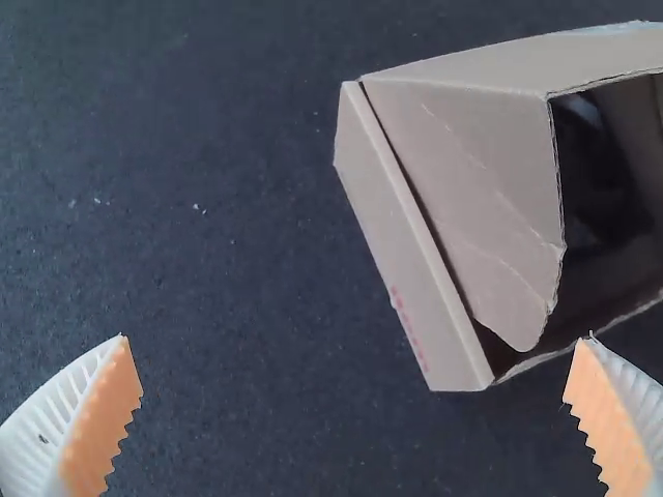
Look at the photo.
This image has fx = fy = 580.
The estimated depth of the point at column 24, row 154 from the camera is 29 cm.
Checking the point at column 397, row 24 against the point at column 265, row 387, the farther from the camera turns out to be the point at column 397, row 24.
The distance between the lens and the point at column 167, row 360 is 27 cm.
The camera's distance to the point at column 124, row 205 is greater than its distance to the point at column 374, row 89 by 7 cm.
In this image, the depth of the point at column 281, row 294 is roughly 29 cm.
